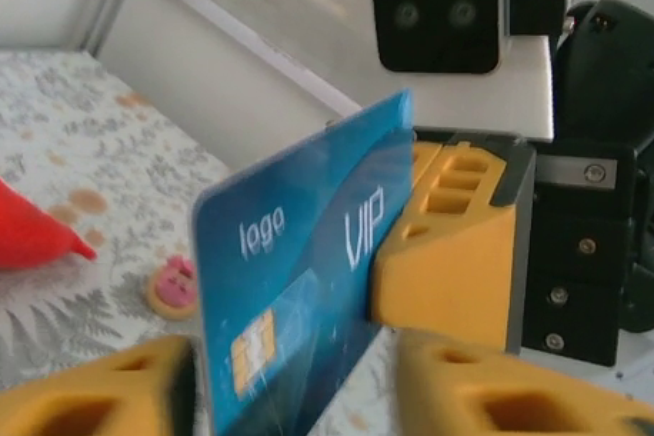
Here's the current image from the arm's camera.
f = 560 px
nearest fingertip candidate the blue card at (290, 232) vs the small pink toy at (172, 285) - The blue card.
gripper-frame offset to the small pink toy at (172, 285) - 4.0 inches left; 9.6 inches down; 12.7 inches forward.
